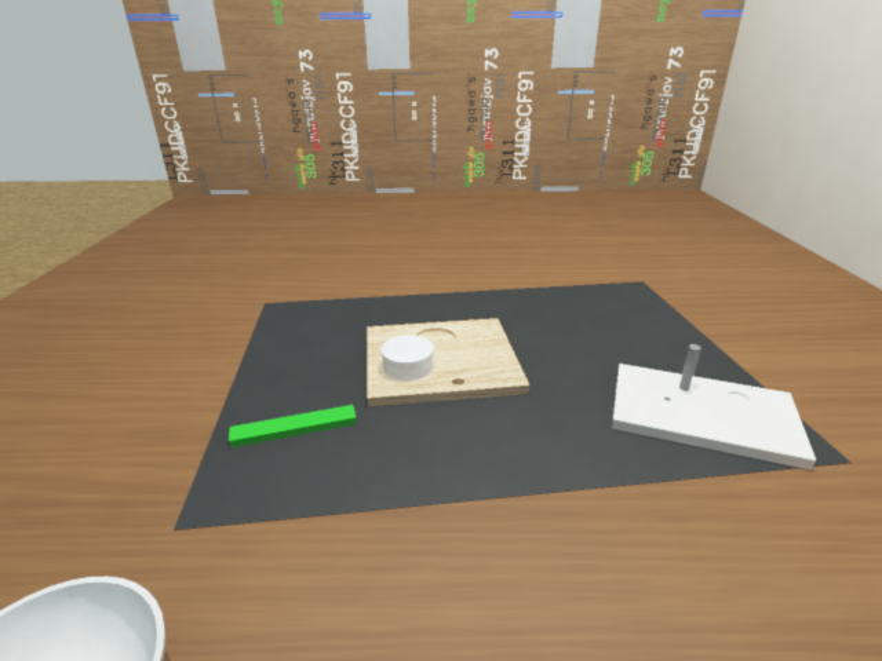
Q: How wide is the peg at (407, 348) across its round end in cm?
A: 5cm
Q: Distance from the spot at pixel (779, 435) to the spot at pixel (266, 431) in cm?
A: 41cm
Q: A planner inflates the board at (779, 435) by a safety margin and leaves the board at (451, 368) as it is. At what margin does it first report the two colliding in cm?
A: 8cm
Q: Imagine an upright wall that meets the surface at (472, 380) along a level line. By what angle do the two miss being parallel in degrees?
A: 89 deg
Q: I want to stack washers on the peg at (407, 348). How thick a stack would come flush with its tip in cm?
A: 2cm
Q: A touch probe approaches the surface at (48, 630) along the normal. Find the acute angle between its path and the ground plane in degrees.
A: 38 deg
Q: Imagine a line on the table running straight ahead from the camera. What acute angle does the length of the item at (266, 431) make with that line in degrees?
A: 74 deg
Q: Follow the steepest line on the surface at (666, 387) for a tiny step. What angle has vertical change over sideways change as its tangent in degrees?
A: 0 deg
